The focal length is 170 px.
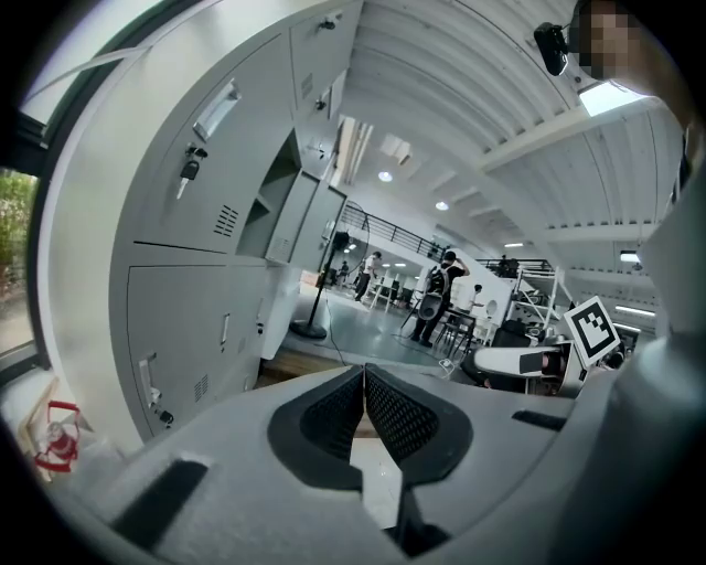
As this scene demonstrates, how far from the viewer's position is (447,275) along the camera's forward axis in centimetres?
244.2

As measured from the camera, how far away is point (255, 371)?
2.861 ft

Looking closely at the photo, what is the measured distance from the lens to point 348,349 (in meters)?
1.638

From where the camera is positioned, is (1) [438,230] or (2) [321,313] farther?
(1) [438,230]

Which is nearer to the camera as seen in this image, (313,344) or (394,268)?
(313,344)

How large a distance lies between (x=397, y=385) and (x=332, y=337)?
72.45 inches

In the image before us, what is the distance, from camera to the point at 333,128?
2.444 ft

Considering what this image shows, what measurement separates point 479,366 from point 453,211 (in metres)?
6.529

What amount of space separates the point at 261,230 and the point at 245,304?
0.310 meters

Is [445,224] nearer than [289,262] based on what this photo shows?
No

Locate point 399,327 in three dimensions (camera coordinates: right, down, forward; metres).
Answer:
(0.813, 0.883, 3.180)

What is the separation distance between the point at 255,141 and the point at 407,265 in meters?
5.653

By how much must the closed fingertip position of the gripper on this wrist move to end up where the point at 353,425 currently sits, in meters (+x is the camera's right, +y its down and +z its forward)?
(-0.011, 0.038, -0.023)

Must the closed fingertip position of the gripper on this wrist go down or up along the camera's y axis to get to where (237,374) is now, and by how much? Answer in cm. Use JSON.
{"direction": "down", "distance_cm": 35.2}

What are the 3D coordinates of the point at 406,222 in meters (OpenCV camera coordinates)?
(1.712, -2.156, 5.665)

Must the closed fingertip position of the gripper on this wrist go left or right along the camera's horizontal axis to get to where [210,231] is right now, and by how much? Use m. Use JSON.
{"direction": "left", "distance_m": 0.299}

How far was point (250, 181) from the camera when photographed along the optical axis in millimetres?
325

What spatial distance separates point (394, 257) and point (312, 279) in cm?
279.6

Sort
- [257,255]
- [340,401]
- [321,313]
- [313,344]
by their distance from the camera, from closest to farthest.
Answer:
[340,401], [257,255], [313,344], [321,313]

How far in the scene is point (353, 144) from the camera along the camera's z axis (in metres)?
4.269

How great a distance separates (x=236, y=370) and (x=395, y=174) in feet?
20.376

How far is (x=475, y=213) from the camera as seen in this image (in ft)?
15.538

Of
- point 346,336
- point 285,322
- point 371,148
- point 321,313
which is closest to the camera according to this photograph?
point 285,322

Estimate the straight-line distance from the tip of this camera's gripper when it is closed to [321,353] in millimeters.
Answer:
1550

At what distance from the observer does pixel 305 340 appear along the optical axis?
4.916 ft

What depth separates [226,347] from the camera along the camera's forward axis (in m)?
0.451

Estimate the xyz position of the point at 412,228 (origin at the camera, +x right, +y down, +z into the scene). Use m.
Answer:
(1.920, -1.929, 5.706)
